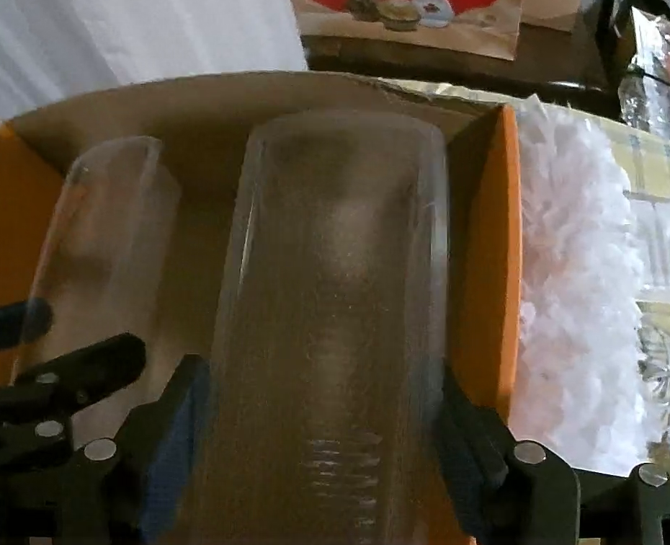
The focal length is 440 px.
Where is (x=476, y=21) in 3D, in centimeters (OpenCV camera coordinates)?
(18.5, -31.6, 48.1)

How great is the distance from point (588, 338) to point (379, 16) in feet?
1.735

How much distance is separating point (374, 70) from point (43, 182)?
0.445 m

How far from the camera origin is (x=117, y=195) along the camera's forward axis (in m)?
0.182

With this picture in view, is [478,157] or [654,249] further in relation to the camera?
[654,249]

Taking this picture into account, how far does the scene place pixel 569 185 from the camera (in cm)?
16.6

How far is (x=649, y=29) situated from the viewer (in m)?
0.432

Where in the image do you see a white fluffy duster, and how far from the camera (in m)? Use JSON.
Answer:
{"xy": [578, 290], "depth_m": 0.140}

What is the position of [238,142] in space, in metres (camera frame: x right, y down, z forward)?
(-0.050, -0.067, 0.219)

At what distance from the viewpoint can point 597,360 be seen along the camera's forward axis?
0.426 ft

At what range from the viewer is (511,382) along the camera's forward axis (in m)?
0.109

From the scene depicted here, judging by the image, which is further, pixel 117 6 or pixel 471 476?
pixel 117 6

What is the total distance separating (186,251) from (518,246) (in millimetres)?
193

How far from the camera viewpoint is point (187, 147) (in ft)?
0.751

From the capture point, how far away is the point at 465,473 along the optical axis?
0.082 meters

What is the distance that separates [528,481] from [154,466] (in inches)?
2.74

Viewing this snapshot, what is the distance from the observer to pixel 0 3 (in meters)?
0.205

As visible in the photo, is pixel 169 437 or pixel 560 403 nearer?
pixel 169 437

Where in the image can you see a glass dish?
(664,355)
